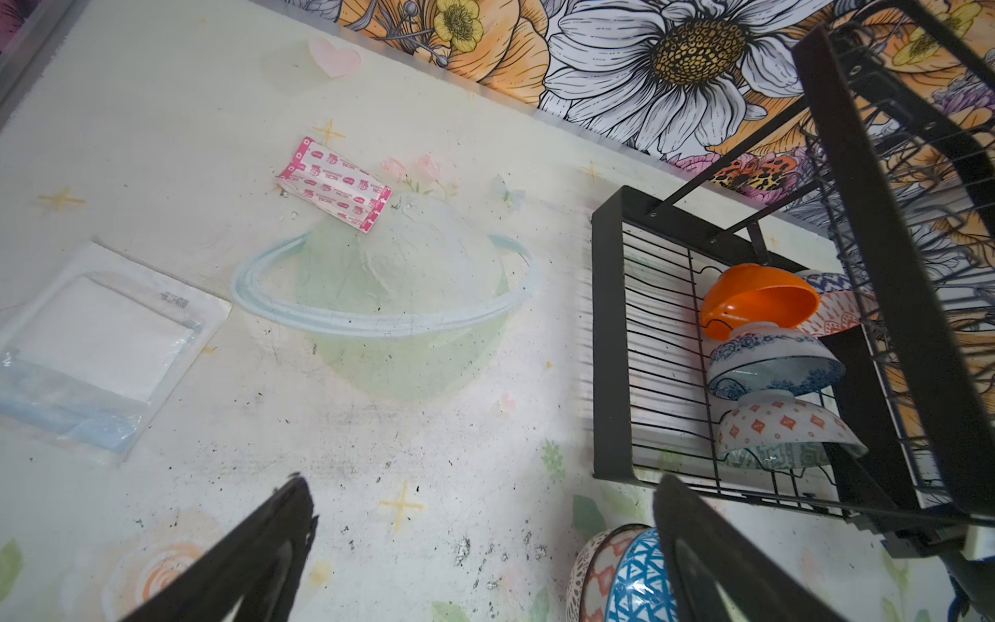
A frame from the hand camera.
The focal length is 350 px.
what is distance of the blue-white geometric bowl at (768, 357) to the camera 33.8 cm.
I'm about to grab the pink plaster packet. How wide is it? 5.4 cm.
What depth does the camera see the pink plaster packet at? 32.6 cm.
